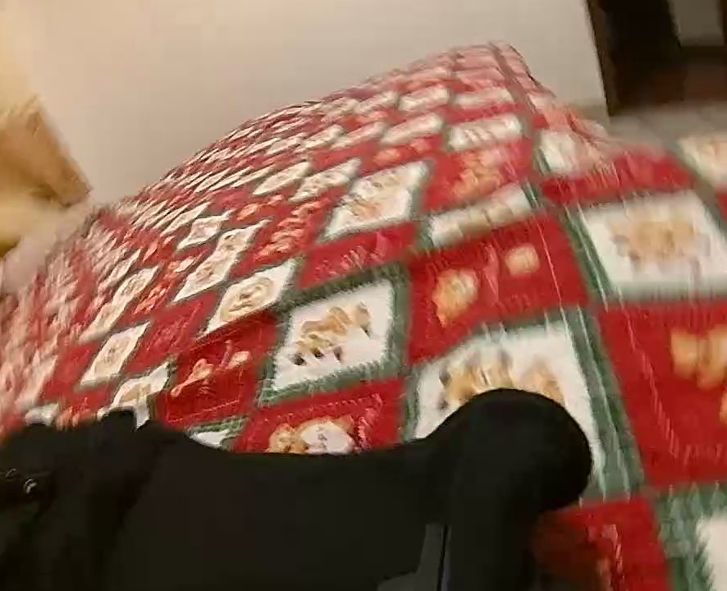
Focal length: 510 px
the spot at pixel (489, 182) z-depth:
39 centimeters
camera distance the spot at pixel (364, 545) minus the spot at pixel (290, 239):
-33 centimeters
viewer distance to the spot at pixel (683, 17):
295 centimeters
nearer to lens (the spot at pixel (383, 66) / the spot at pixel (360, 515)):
The spot at pixel (360, 515)
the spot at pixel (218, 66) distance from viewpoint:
214 centimeters
